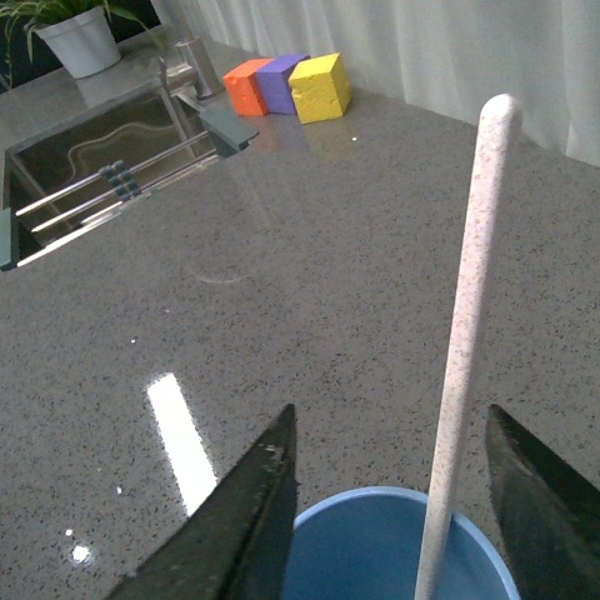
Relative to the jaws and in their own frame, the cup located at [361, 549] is 0.1 cm left, 8.7 cm down and 2.9 cm forward.
